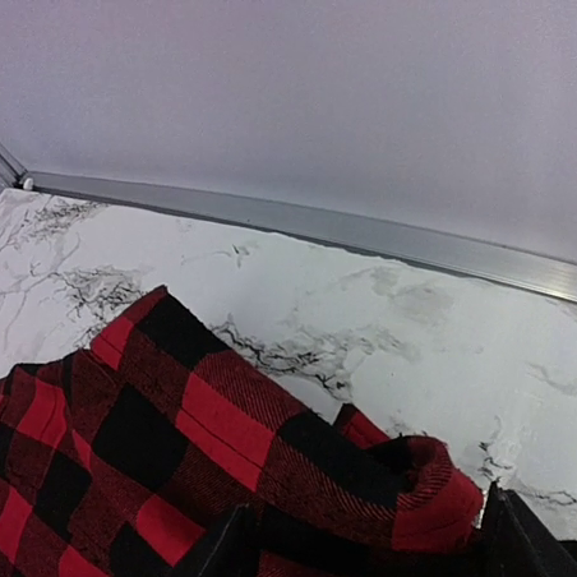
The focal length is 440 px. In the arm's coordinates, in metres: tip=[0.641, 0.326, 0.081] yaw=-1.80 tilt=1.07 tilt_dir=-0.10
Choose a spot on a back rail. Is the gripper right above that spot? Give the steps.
Back rail: at (379, 244)
Going straight down, the gripper lands at: (363, 527)
Error right in the picture ≈ -0.004 m
Error up in the picture ≈ 0.148 m
Picture right, in the arm's axes = (cos(yaw), sin(yaw)) = (cos(-1.80), sin(-1.80)) = (-0.227, -0.974)
Picture up, in the arm's axes = (-sin(yaw), cos(yaw)) = (0.974, -0.227)
Move = error right × picture right + error up × picture up = -0.004 × (-0.227, -0.974) + 0.148 × (0.974, -0.227) = (0.145, -0.030) m
New position = tip + move = (0.641, 0.326) + (0.145, -0.030) = (0.786, 0.296) m
Distance to move = √(0.145² + (-0.030)²) = 0.148 m
Lined up (within 0.02 m)? 0.148 ≥ 0.02, so no
